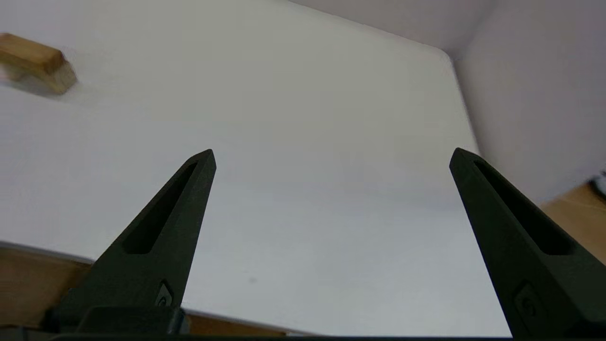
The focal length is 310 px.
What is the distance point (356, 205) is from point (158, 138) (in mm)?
239

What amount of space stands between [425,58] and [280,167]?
1.456 ft

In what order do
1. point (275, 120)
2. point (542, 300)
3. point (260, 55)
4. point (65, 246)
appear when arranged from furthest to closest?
point (260, 55), point (275, 120), point (65, 246), point (542, 300)

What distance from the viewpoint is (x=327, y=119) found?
43.3 cm

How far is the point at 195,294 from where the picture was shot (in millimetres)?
257

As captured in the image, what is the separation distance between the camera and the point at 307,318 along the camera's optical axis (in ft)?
0.88

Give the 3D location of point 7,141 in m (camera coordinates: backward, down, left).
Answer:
(-0.301, -0.030, 0.293)

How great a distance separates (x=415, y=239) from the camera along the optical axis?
34.4 centimetres

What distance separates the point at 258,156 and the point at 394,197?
0.17 metres

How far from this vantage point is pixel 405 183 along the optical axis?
1.294ft

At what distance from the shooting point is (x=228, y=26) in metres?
0.52

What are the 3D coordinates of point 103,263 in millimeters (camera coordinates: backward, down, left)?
(-72, 22, 48)

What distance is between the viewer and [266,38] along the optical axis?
1.724 feet

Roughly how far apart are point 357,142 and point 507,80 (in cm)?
27.1

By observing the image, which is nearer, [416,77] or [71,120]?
[71,120]

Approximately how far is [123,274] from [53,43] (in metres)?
0.48

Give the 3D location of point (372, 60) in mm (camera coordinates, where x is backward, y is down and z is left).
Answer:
(-566, -206, -127)

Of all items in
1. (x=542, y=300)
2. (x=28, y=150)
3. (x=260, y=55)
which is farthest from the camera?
(x=260, y=55)

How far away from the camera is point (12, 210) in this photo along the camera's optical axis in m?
0.26

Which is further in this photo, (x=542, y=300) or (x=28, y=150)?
(x=28, y=150)

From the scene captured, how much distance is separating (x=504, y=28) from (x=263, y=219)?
516mm

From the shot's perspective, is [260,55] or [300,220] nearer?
[300,220]

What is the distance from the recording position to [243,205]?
319mm
